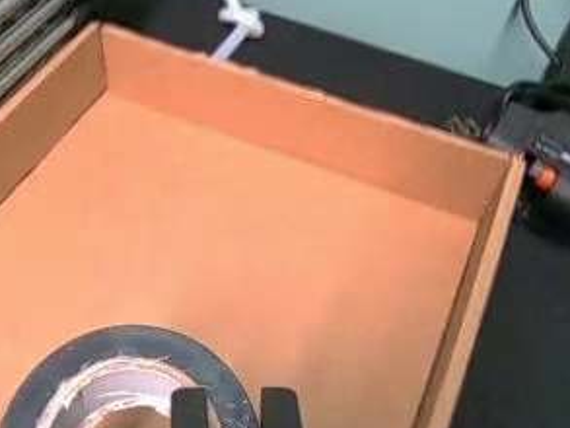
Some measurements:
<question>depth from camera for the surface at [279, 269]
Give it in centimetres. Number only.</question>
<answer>31.3</answer>
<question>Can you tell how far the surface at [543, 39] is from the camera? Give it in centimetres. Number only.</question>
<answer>36.7</answer>
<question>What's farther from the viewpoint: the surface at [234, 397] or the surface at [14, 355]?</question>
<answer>surface at [14, 355]</answer>
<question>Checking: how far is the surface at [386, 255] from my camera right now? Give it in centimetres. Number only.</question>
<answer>32.3</answer>
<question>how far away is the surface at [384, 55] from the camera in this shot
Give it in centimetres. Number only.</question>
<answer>41.6</answer>
